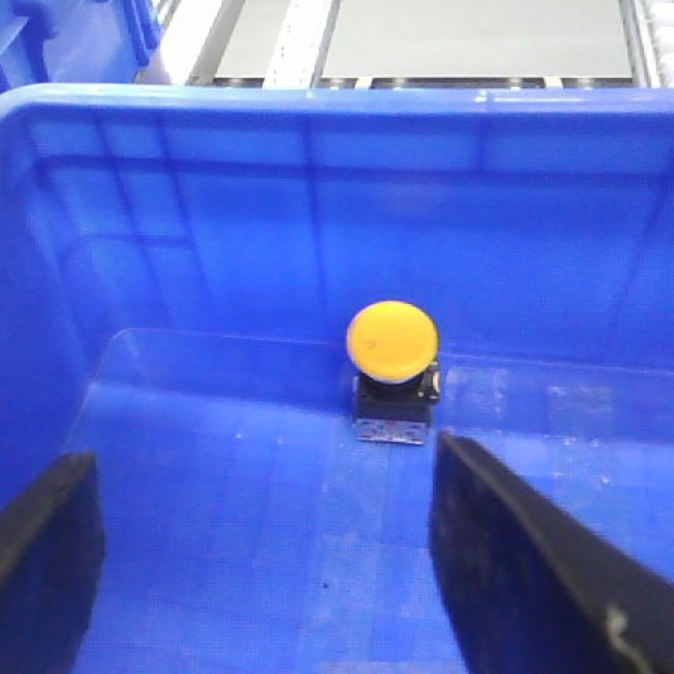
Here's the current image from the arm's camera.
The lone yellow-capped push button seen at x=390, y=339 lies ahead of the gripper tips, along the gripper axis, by 18 cm.
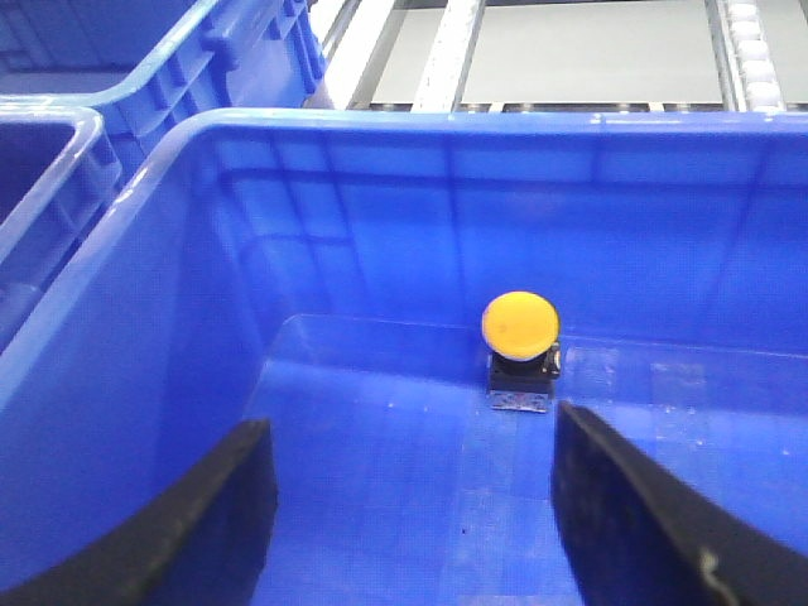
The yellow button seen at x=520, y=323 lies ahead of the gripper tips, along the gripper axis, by 18 cm.
